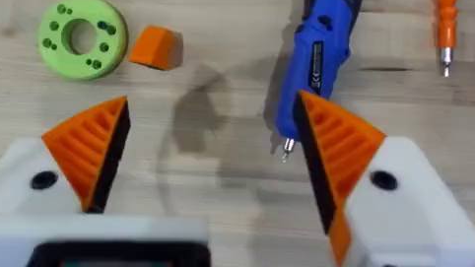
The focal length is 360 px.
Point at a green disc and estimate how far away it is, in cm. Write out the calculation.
Location: (77, 9)
Endpoints: (39, 33), (126, 41)
Size in the image = sqrt((126 - 39)**2 + (41 - 33)**2) = 87 px
Physical size ~ 9.1 cm
Distance = focal length * physical size / size in the image = 360 * 9.1 / 87 = 37.7 cm
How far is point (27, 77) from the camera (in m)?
0.40
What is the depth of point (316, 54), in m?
0.33
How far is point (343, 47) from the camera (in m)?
0.34
